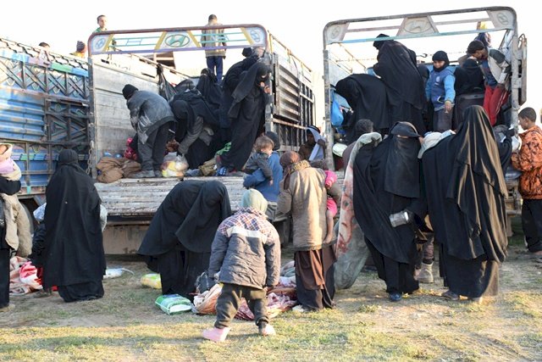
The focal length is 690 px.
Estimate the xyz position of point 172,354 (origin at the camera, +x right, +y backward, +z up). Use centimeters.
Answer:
(-63, -443, -111)

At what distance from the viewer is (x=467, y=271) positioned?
5.70m

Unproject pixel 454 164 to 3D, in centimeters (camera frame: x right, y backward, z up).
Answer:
(150, -565, 14)

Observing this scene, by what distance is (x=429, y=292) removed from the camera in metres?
6.14

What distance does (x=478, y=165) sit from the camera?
559 cm

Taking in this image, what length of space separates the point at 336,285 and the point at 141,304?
1.75 meters

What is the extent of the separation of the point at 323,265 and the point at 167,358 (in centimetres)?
176

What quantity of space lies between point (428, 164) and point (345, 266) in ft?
3.81

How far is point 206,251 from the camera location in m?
6.14

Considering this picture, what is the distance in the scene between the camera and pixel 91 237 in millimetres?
6543

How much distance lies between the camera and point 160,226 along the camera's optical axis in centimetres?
619

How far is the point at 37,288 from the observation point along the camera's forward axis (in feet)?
22.9

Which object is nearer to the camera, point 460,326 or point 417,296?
point 460,326

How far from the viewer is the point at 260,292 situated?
475cm

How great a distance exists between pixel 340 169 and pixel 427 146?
2.63m

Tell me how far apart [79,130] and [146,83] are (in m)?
1.33

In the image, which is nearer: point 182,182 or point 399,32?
point 182,182

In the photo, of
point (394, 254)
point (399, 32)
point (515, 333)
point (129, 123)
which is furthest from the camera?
point (129, 123)

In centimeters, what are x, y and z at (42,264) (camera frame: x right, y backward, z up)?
(-215, -653, -79)

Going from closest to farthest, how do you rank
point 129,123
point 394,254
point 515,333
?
point 515,333 → point 394,254 → point 129,123

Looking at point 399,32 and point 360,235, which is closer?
point 360,235

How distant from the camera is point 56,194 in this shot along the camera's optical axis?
648cm

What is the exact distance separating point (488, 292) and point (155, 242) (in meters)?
2.88
